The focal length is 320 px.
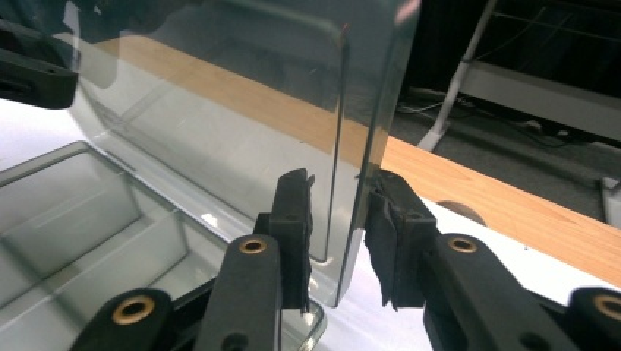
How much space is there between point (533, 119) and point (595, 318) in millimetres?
2091

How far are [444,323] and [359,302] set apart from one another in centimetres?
13.1

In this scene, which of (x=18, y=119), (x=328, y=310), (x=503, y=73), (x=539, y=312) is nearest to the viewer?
(x=539, y=312)

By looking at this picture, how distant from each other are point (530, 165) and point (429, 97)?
2.129ft

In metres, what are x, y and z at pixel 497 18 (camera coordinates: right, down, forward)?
(0.757, -0.637, 1.277)

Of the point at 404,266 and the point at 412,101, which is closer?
the point at 404,266

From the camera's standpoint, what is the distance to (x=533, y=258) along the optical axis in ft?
0.745

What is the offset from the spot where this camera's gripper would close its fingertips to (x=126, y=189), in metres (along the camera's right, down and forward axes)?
(-0.122, 0.002, 0.084)

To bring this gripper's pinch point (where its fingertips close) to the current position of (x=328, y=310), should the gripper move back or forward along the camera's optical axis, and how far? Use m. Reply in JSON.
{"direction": "forward", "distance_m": 0.071}

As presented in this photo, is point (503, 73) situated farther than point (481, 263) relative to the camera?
Yes

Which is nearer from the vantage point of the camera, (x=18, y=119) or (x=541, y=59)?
(x=18, y=119)

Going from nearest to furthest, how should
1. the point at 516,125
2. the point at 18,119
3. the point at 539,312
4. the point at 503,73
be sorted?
the point at 539,312
the point at 18,119
the point at 503,73
the point at 516,125

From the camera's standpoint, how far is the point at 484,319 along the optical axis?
0.050 m

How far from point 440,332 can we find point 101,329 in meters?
0.064

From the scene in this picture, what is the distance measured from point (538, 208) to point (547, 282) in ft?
0.354

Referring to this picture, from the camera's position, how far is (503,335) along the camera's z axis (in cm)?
4.7

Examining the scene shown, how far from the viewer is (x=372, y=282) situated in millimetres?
200

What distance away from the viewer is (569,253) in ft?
0.848

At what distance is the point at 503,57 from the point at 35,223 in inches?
68.58

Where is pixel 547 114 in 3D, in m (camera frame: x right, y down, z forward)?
(1.012, -0.259, 1.348)

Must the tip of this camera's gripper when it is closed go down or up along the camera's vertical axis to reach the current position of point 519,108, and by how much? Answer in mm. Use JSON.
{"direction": "up", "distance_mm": 298}

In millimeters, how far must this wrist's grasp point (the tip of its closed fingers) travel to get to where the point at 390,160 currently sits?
232

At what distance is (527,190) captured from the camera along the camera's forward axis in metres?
1.342

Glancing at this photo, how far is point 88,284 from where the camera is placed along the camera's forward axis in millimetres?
145

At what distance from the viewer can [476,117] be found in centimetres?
177.0

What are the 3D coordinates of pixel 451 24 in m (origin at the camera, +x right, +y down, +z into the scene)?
(0.714, -0.762, 1.590)

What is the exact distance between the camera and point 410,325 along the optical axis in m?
0.182
